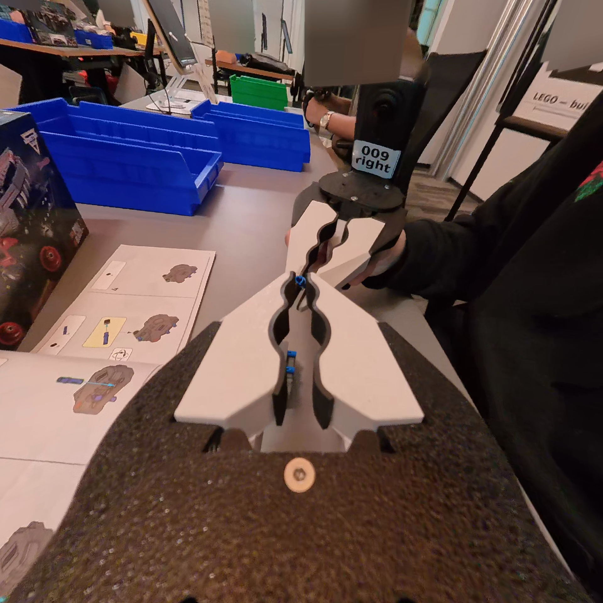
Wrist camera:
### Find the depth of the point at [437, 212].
2.595m

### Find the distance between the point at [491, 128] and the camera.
2.793m

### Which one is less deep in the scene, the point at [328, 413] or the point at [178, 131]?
the point at [328, 413]

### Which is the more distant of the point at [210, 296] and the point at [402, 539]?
the point at [210, 296]

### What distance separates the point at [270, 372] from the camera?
0.076m

